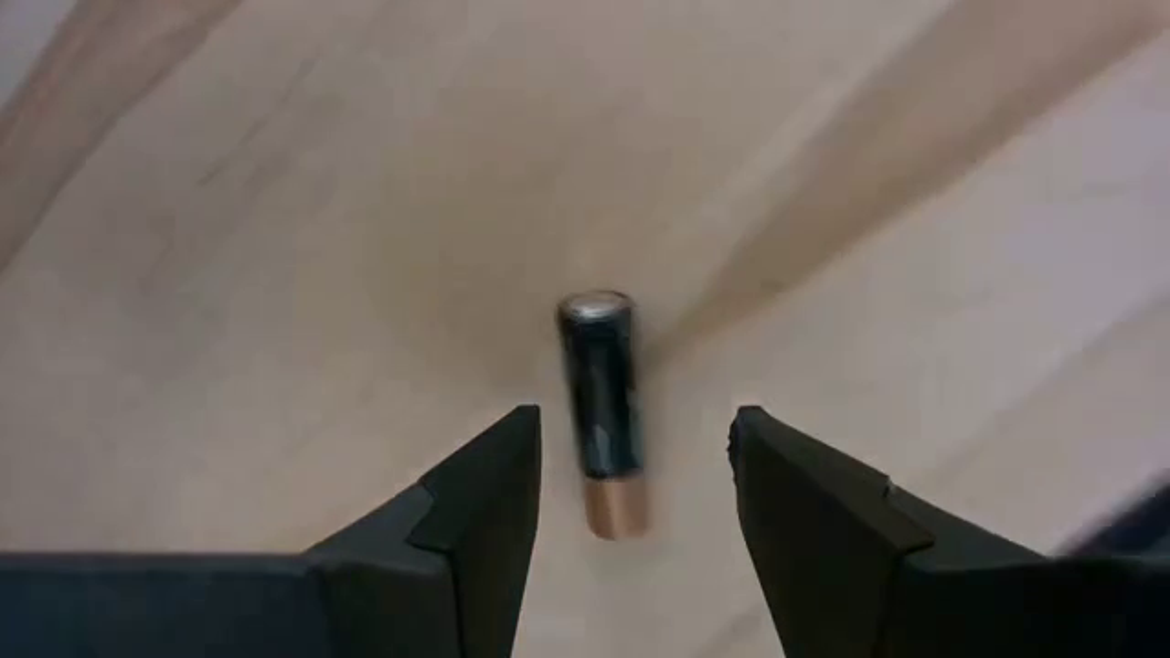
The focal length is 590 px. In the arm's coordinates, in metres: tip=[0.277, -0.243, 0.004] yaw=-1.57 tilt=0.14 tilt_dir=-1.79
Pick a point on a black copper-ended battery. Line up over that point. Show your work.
Black copper-ended battery: at (600, 412)
Going straight down, the gripper lands at: (629, 403)
Gap right in the image ≈ -0.006 m
Gap up in the image ≈ -0.002 m
Image right, in the arm's axes = (cos(yaw), sin(yaw)) = (cos(-1.57), sin(-1.57)) = (0.001, -1.000)
Image up, in the arm's axes = (-sin(yaw), cos(yaw)) = (1.000, 0.001)
Move = gap right × image right + gap up × image up = -0.006 × (0.001, -1.000) + (-0.002) × (1.000, 0.001) = (-0.002, 0.006) m
New position = tip + move = (0.277, -0.243) + (-0.002, 0.006) = (0.275, -0.237) m
Distance to move = √((-0.002)² + 0.006²) = 0.006 m
Already lined up (within 0.02 m)? 0.006 < 0.02, so yes
